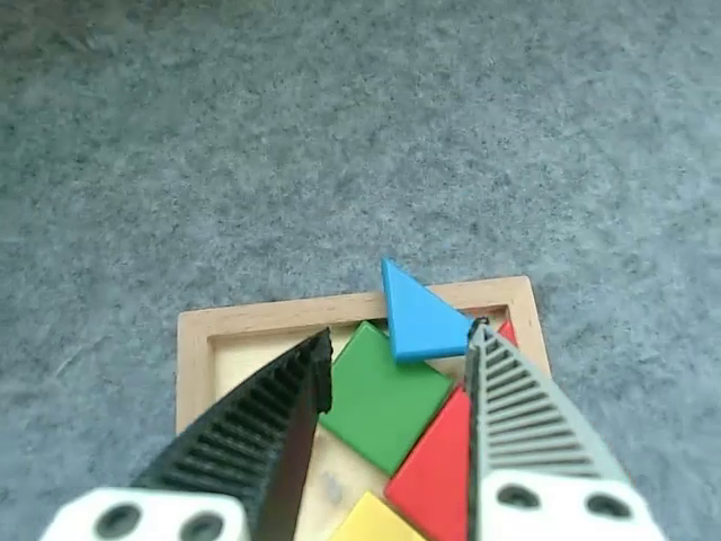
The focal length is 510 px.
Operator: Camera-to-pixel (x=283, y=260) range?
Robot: 19.0 cm.
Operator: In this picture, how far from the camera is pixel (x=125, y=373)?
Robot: 17.6 cm.
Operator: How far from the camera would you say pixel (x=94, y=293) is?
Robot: 18.6 cm.
